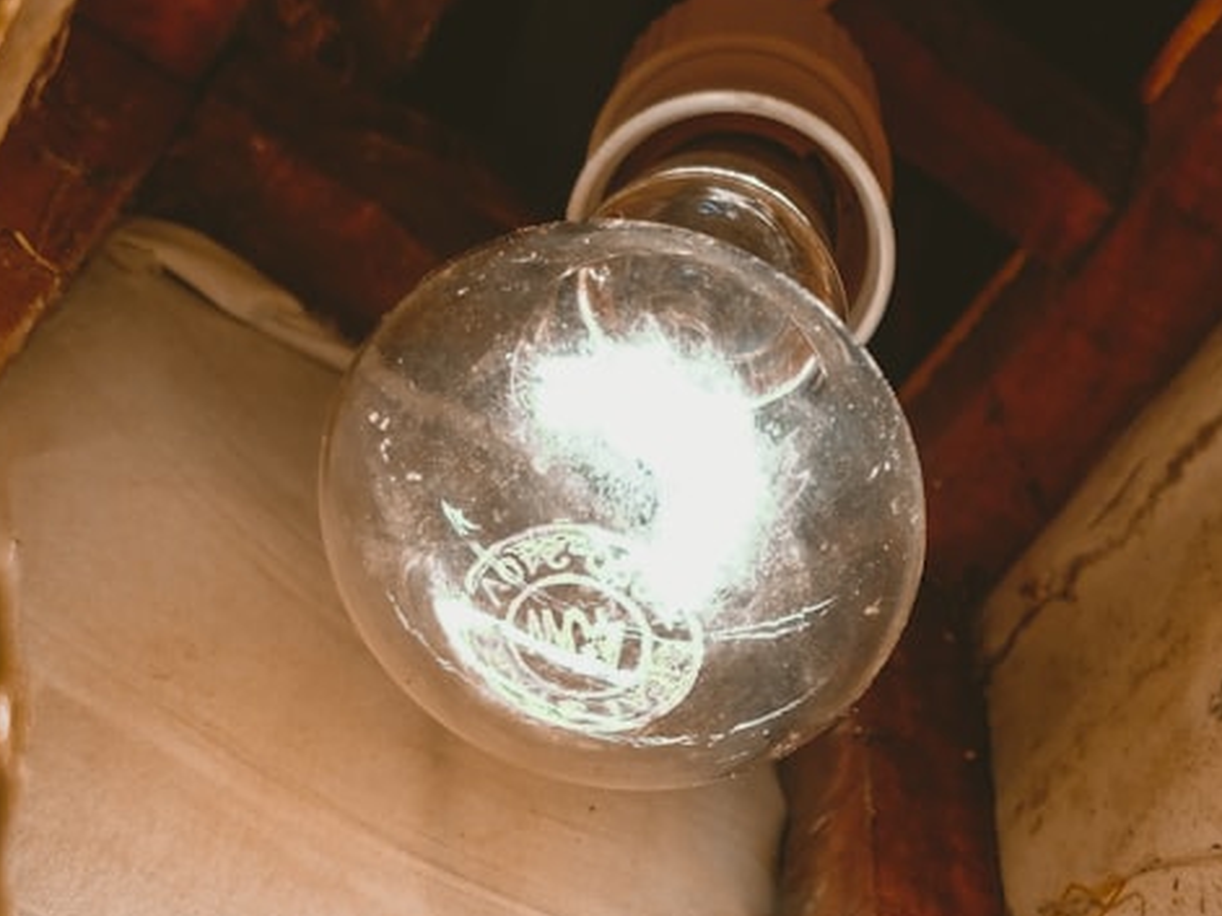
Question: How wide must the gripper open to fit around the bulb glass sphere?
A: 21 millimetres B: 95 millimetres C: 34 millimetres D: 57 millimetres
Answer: D

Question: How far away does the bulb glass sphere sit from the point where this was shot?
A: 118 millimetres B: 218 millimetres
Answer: B

